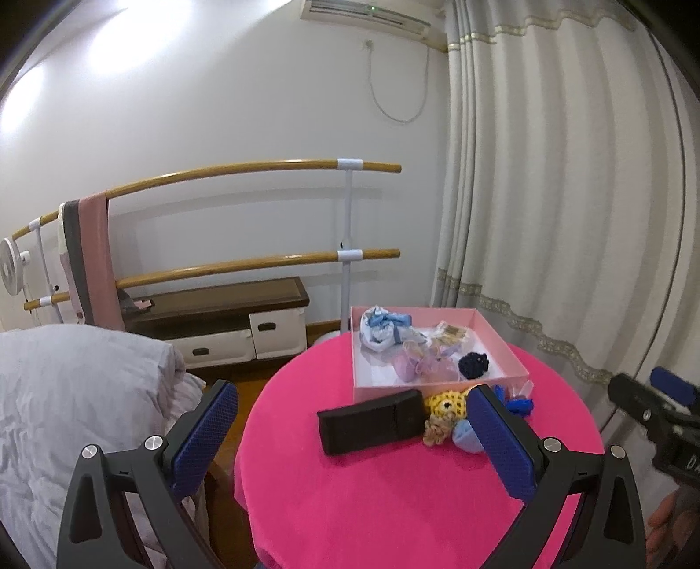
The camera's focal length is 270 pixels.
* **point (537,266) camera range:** 3.8 ft
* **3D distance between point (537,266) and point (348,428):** 4.2 ft
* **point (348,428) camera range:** 1.0 ft
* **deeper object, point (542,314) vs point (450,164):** point (450,164)
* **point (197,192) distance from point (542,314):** 6.4 ft
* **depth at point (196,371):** 4.8 ft
